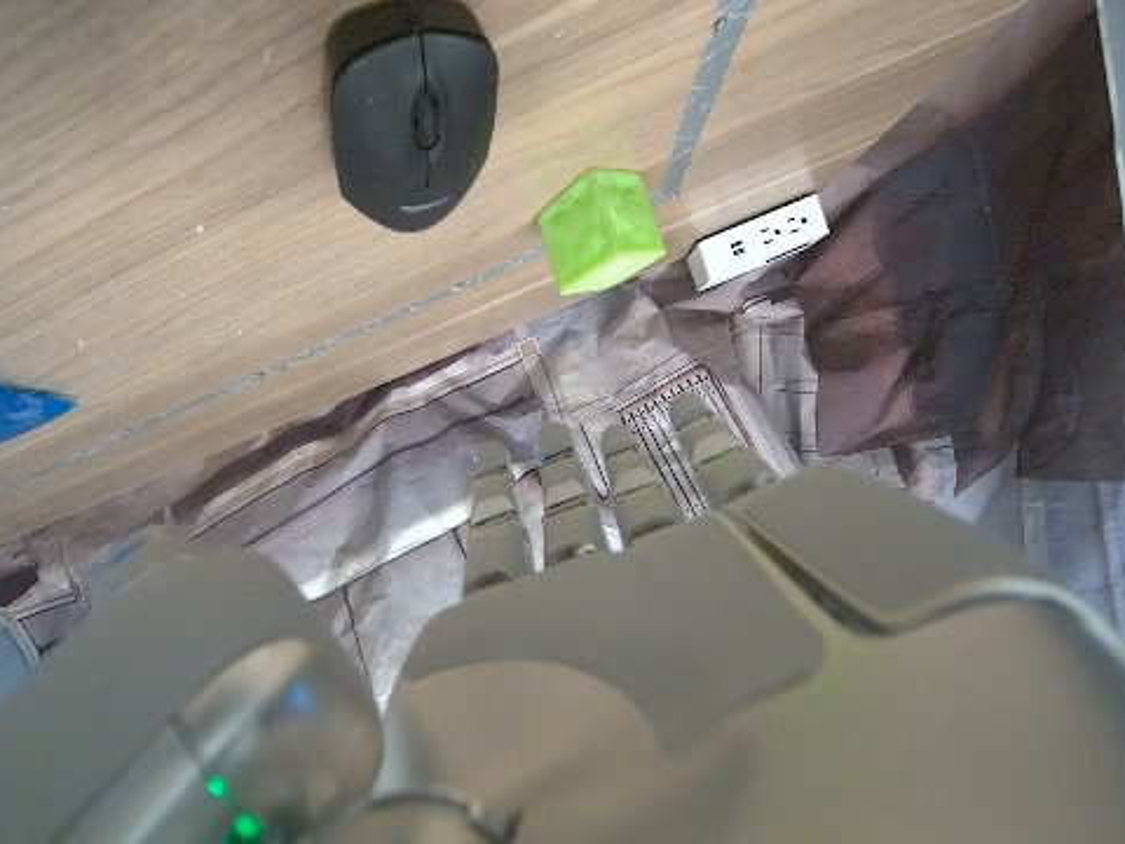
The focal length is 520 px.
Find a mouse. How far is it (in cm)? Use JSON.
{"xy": [413, 66], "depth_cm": 15.7}
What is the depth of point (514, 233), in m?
0.37
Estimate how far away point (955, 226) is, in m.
0.61
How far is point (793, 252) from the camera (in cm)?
64.1
